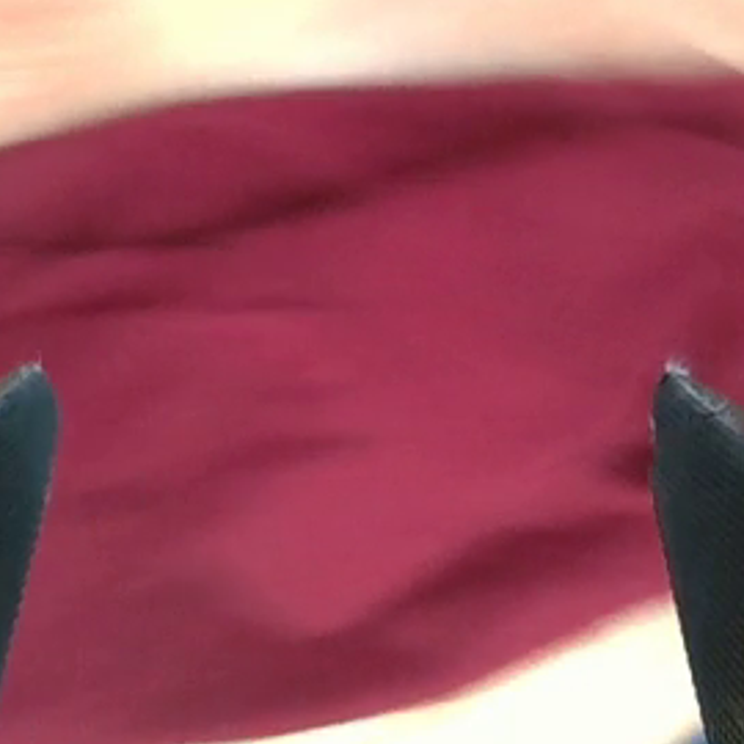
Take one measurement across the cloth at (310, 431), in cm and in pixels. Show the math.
Real size ≈ 21.9 cm
Endpoints: (240, 99), (371, 713)
Apparent size = √((371 − 240)² + (713 − 99)²) = 628 px
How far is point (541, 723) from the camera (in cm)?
40.6
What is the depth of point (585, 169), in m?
0.36
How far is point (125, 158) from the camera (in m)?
0.34
